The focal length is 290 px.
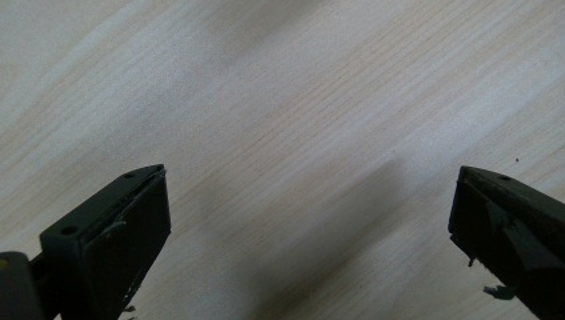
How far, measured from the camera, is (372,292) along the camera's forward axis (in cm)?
11.8

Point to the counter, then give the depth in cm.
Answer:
(280, 100), 11.4 cm

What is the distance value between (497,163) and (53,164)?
17.8 centimetres

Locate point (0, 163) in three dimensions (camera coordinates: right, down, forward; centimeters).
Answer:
(-11.2, 0.1, 11.4)

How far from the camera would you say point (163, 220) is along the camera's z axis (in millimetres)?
85

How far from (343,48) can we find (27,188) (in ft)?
0.45

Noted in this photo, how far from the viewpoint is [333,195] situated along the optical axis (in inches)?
4.57

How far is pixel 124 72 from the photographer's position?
0.11m

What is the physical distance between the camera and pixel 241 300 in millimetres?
117

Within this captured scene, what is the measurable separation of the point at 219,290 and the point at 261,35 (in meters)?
0.10

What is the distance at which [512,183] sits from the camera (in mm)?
71

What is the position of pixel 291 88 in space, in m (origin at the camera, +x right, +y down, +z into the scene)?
(0.003, -0.028, 0.114)

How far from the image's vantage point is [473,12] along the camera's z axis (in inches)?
4.46

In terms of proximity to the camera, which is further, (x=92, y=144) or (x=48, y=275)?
(x=92, y=144)

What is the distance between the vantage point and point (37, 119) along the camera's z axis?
11.3 centimetres

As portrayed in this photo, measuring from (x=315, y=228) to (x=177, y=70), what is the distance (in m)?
0.08
